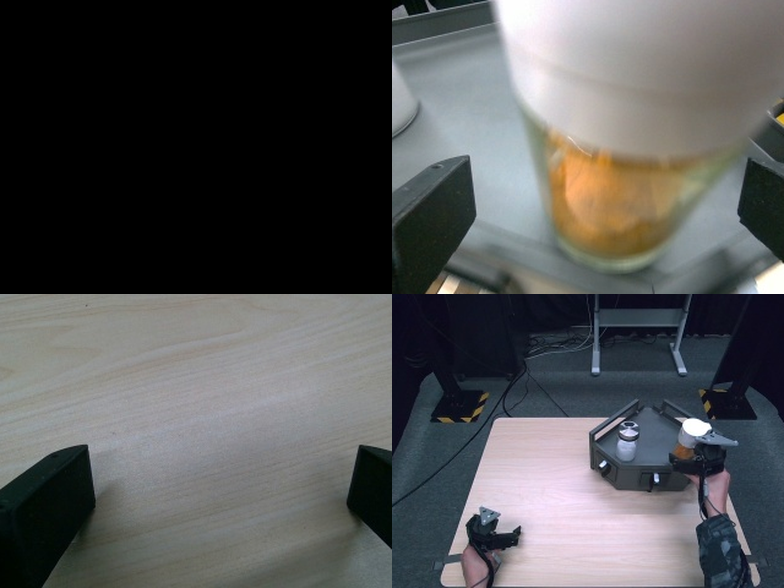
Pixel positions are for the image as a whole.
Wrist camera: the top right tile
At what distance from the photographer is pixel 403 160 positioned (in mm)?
187

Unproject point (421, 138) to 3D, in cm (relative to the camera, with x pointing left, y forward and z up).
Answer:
(12.5, 20.1, 0.6)

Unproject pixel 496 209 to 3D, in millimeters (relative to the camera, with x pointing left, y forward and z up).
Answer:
(57, 169, -39)

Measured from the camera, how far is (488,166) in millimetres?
190

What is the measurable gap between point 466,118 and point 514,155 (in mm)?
58

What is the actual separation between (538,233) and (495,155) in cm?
7.0

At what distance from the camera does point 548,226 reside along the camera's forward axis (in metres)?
0.162

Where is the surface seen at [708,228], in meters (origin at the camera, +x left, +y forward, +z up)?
(-0.076, 0.175, -0.051)

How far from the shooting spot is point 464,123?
0.216 m

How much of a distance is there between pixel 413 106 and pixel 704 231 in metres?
0.230

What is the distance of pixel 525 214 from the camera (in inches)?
6.60

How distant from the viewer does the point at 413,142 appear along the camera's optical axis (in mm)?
199

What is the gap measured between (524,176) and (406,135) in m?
0.100

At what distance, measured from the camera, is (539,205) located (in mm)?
172

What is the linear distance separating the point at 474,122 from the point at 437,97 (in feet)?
0.162

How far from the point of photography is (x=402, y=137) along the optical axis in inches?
7.91

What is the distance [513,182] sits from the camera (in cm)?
18.2
